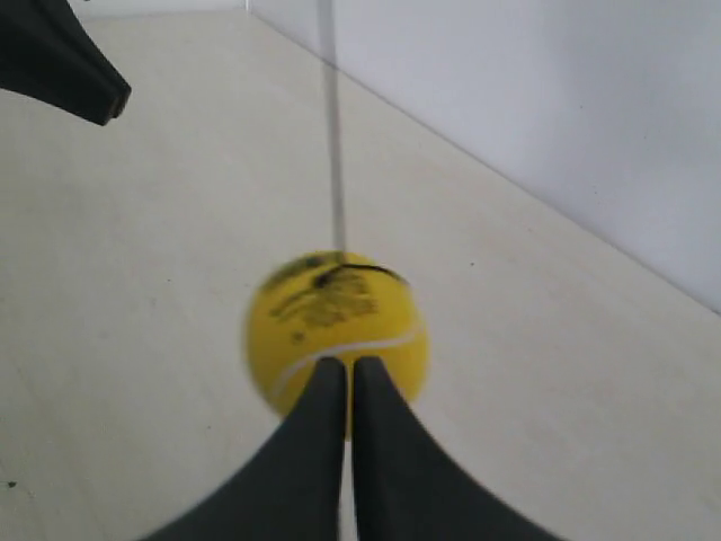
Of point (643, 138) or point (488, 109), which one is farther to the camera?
point (488, 109)

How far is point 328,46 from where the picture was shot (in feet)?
2.64

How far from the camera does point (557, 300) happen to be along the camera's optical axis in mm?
451

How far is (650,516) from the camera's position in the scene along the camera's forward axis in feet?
1.02

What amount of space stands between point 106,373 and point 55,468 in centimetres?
6.3

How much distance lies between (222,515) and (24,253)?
42.3cm

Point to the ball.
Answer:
(336,327)

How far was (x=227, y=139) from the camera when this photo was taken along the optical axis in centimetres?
59.8

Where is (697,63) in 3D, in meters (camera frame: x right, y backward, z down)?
(0.253, -0.417, -0.136)

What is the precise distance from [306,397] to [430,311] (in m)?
0.33

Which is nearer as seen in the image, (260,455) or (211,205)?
(260,455)

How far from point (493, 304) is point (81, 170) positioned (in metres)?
0.39

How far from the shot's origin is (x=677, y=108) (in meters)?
0.44

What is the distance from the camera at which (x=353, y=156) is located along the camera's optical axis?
60.5cm

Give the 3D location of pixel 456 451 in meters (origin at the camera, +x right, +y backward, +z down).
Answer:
(0.057, -0.327, 0.120)

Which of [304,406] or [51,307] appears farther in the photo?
[51,307]

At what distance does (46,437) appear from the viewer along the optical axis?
0.30 meters

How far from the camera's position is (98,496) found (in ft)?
0.92
